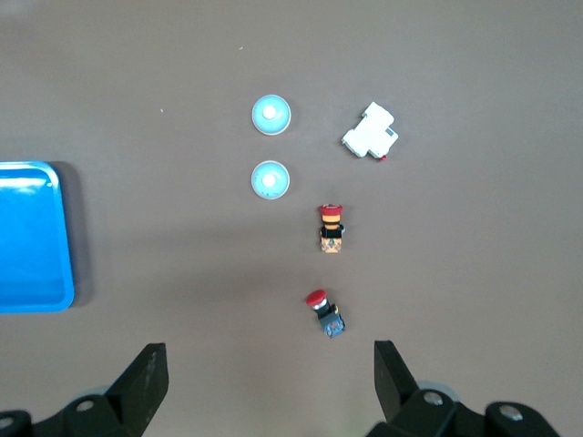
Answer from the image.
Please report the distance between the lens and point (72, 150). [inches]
23.7 in
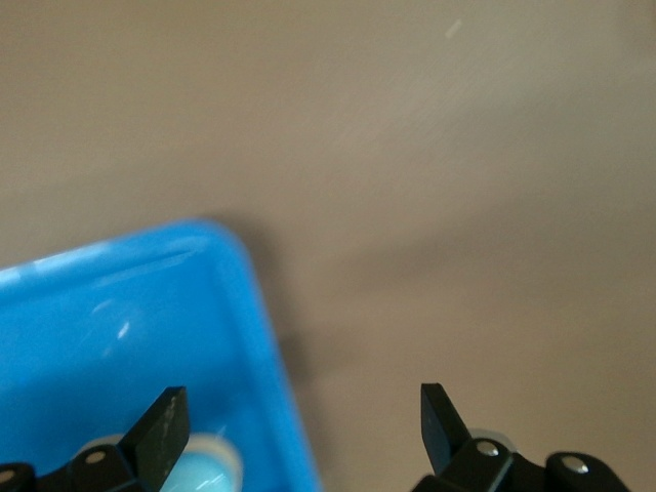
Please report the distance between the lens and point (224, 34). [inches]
9.9 in
